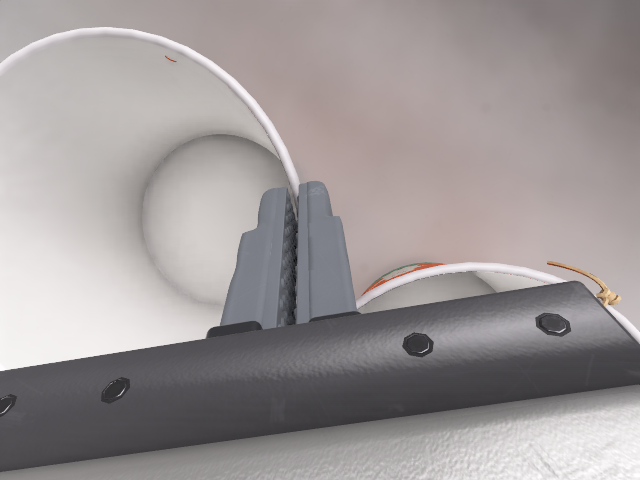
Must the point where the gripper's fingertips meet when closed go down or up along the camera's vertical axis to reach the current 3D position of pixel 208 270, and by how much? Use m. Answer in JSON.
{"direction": "down", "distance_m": 0.038}

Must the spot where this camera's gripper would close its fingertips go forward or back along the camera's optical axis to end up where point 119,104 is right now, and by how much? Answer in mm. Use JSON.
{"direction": "forward", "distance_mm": 62}

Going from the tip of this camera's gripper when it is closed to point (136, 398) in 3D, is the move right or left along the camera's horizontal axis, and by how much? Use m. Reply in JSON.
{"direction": "left", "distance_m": 0.021}

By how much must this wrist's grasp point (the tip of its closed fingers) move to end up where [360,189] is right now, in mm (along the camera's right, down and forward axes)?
(41, -27, 148)

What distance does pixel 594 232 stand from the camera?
0.924ft

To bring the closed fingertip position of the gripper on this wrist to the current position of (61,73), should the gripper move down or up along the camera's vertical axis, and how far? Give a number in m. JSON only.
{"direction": "up", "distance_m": 0.065}

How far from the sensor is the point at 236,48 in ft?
0.984

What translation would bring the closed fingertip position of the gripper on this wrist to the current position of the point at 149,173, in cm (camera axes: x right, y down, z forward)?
(-12.3, -3.8, 13.9)

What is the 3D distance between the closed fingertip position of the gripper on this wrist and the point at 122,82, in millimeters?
124

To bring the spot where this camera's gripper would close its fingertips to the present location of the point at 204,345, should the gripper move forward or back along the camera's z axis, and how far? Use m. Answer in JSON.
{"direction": "back", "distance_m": 0.085}

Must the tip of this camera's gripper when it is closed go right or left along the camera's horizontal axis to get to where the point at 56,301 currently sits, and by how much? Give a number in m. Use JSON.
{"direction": "left", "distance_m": 0.146}

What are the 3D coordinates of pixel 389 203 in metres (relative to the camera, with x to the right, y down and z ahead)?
(0.055, -0.029, 0.299)

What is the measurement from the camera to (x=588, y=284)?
28.7 centimetres

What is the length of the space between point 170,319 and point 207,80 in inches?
6.73

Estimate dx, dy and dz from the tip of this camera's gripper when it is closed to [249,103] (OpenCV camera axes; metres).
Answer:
(-0.019, -0.040, -0.003)

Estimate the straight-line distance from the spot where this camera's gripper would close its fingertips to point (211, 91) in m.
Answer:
0.085

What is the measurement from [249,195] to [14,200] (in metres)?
0.140

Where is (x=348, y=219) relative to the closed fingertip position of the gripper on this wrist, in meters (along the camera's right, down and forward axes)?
(0.032, -0.003, 0.152)

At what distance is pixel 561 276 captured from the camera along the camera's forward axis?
288 mm

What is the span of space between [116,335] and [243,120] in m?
0.154
